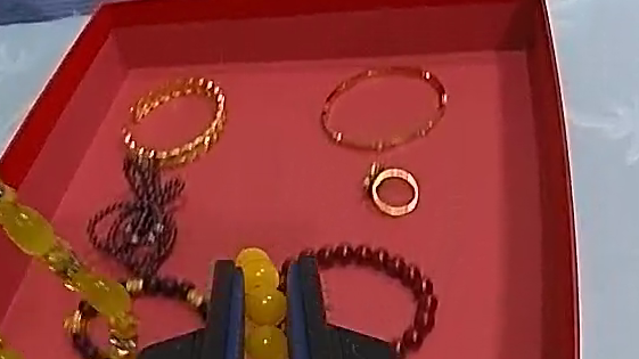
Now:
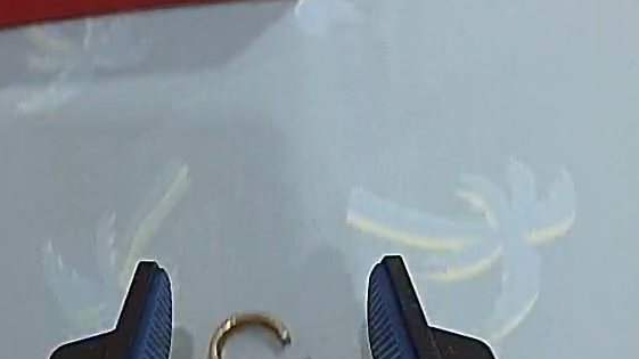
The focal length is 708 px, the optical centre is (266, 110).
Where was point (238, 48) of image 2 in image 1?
out of view
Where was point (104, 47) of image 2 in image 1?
out of view
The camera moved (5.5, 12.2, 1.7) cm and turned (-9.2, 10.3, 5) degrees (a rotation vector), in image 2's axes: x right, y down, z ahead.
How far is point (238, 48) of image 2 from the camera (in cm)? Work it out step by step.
Same point in image 1: out of view, so can't triangulate
Depth by eye ≈ 19.2 cm
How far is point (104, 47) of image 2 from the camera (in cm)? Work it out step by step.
Same point in image 1: out of view, so can't triangulate
Depth by eye ≈ 20.1 cm
